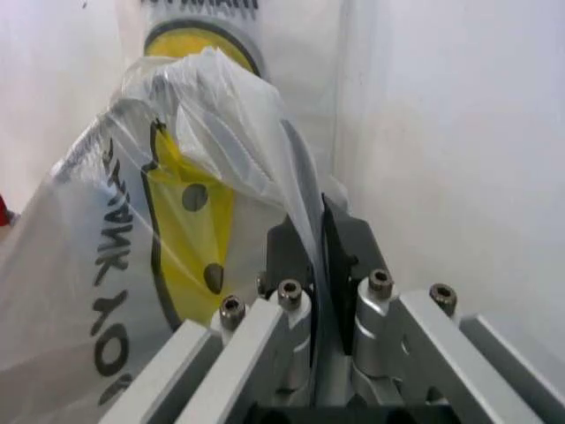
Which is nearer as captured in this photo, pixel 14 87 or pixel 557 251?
pixel 557 251

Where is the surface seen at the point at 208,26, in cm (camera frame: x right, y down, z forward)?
(-7.8, -15.5, 31.4)

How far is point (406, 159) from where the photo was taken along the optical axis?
32.4 centimetres

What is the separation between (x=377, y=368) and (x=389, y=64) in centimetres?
26.6

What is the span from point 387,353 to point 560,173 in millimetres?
307

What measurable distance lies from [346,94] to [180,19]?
194mm

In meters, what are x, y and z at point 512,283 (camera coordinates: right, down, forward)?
(0.273, 0.062, 0.329)

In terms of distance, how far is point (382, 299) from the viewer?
0.092 meters

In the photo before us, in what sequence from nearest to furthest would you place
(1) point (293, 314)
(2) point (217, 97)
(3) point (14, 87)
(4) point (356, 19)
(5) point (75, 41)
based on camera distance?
(1) point (293, 314)
(2) point (217, 97)
(4) point (356, 19)
(5) point (75, 41)
(3) point (14, 87)

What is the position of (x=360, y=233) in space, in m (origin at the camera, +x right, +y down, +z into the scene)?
(0.032, 0.006, 0.114)

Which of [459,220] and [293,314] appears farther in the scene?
[459,220]

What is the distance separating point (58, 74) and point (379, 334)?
627 mm

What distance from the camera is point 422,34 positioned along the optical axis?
275 mm

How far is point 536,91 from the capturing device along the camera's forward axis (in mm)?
258

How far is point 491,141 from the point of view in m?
0.286

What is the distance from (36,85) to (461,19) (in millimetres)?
690

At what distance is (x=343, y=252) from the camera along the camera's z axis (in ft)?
0.347

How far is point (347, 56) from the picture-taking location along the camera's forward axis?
29.6 cm

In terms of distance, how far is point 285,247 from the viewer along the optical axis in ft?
0.360

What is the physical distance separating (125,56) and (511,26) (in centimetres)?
43.4

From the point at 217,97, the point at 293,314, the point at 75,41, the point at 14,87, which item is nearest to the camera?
the point at 293,314

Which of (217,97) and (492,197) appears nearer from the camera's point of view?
(217,97)

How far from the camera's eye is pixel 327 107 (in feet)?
1.030
